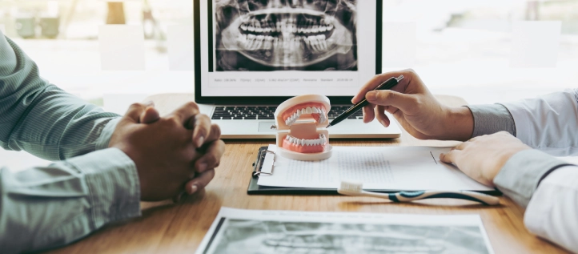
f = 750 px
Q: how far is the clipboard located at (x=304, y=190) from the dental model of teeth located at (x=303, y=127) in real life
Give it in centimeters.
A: 15 centimeters
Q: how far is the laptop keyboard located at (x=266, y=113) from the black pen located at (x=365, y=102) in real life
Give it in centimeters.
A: 22 centimeters
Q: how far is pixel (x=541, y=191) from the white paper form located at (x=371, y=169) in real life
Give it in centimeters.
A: 22 centimeters
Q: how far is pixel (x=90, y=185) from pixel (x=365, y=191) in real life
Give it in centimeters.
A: 31 centimeters
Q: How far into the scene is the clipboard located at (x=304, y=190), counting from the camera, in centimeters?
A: 88 centimeters
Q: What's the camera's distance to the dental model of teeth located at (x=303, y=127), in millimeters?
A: 1007 millimeters
